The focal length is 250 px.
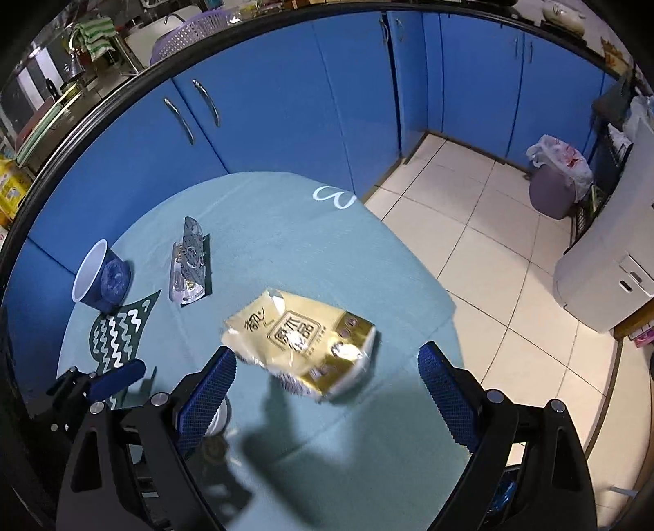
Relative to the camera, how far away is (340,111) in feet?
2.04

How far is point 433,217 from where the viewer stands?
896mm

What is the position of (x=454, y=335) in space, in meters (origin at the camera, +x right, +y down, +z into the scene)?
(0.078, 0.036, 0.136)

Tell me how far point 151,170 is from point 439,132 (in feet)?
4.39

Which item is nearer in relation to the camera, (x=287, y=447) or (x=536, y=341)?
(x=287, y=447)

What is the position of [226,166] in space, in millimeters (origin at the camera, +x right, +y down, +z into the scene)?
(-213, -233, 462)

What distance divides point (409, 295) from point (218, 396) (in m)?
0.12

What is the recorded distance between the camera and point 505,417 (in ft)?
0.18

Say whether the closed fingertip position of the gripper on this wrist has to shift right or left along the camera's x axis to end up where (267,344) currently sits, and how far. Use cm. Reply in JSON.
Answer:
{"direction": "left", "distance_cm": 3.1}

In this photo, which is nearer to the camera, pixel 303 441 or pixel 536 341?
pixel 303 441

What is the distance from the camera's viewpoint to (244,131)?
0.45 m

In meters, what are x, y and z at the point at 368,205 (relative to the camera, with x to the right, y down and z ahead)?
(0.171, -0.294, 0.991)

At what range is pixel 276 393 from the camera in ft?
0.46

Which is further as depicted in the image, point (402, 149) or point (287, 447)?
point (402, 149)

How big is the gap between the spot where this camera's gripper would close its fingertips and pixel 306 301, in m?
0.03

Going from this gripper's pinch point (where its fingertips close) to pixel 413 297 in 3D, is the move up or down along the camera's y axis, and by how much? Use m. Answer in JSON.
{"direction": "up", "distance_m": 0.024}

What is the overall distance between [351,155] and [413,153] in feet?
1.75

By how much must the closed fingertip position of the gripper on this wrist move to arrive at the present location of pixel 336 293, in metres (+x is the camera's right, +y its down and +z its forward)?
(0.005, -0.026, 0.037)

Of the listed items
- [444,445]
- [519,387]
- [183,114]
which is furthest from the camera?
[519,387]

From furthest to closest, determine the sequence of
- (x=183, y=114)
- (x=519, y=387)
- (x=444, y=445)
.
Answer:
(x=519, y=387) > (x=183, y=114) > (x=444, y=445)

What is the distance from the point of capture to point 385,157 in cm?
94.6

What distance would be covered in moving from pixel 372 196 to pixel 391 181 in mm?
124

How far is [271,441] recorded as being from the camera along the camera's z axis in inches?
4.92

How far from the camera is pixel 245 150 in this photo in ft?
1.56

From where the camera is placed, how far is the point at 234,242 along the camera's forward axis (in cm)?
21.5

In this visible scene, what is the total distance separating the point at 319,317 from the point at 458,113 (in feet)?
4.34

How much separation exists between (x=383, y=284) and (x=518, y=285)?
2.688 ft
